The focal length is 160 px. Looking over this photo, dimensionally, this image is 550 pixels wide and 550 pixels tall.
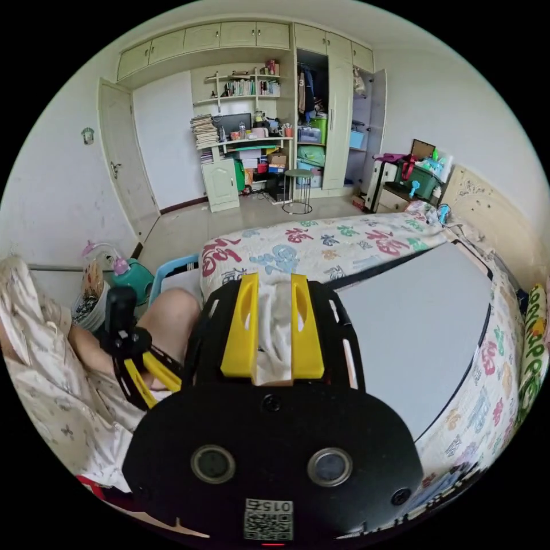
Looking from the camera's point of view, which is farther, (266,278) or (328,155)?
(328,155)

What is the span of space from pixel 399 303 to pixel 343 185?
3.794m

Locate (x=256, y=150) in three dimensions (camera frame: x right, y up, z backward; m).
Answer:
(-0.370, 2.607, -2.684)

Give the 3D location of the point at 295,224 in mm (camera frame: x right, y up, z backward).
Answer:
(144, 373, -1061)

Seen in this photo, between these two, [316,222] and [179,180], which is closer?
[316,222]

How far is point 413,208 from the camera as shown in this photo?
5.189ft

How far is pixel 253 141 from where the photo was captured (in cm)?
237.5

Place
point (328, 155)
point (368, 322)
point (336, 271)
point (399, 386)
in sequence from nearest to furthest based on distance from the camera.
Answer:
point (399, 386)
point (368, 322)
point (336, 271)
point (328, 155)

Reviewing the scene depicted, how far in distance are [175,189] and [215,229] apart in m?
1.968

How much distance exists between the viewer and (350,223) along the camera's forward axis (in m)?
1.142

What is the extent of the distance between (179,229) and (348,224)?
2935mm

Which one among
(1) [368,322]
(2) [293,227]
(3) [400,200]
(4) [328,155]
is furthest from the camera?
(4) [328,155]

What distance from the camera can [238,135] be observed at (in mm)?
2210

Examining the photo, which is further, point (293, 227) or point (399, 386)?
point (293, 227)

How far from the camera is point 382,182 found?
2.189m

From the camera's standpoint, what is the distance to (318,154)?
2686mm

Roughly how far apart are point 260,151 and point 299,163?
84.4 cm

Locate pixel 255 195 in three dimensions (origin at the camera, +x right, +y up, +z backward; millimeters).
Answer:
(-447, 1996, -3548)

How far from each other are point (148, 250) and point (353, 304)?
3.160 meters

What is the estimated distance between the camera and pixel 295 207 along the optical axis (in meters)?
3.058

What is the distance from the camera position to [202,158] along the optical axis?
238.5 centimetres

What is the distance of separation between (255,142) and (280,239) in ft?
8.993

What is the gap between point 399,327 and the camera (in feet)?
1.679
